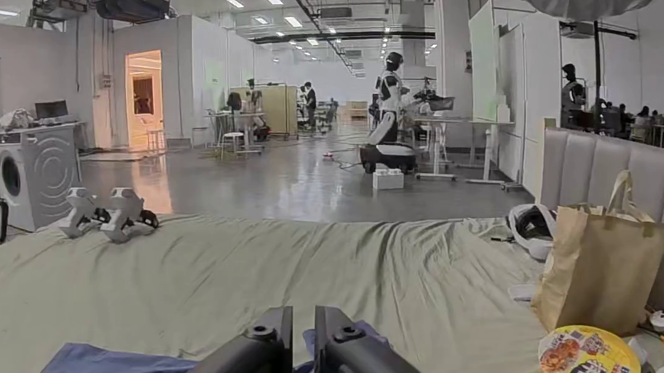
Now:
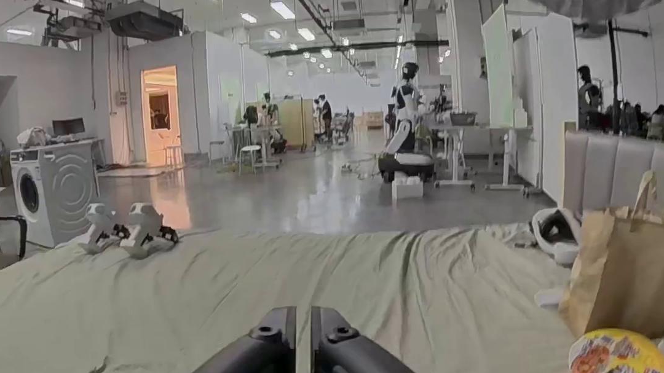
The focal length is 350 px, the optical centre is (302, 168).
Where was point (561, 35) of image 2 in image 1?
[546, 33]
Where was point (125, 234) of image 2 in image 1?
[106, 218]
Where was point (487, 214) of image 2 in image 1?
[465, 208]
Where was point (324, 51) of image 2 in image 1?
[311, 39]
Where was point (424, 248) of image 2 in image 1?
[401, 239]
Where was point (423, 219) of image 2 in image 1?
[403, 210]
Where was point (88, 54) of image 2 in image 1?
[73, 36]
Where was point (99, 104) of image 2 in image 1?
[83, 87]
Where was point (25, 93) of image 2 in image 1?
[9, 74]
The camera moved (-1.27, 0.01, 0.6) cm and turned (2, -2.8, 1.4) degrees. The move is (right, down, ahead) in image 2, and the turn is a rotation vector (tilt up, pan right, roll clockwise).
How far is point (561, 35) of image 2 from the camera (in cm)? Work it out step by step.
Same point in image 1: (546, 33)
Lens distortion: too large to triangulate
Depth by eye ≈ 225.6 cm
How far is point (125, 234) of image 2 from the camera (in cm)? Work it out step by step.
Same point in image 1: (106, 218)
Lens distortion: too large to triangulate
Depth by eye ≈ 126.9 cm
